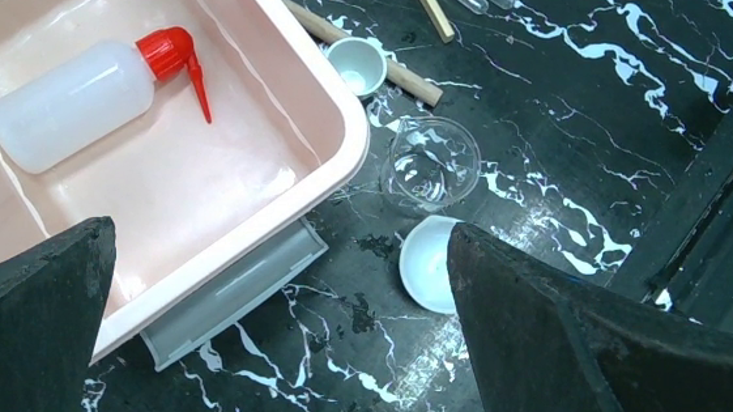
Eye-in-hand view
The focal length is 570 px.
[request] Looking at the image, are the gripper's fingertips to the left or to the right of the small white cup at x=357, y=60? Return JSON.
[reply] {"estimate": "left"}
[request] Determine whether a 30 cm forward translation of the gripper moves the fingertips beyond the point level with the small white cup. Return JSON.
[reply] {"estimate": true}
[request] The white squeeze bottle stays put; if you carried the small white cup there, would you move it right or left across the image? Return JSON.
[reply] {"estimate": "left"}
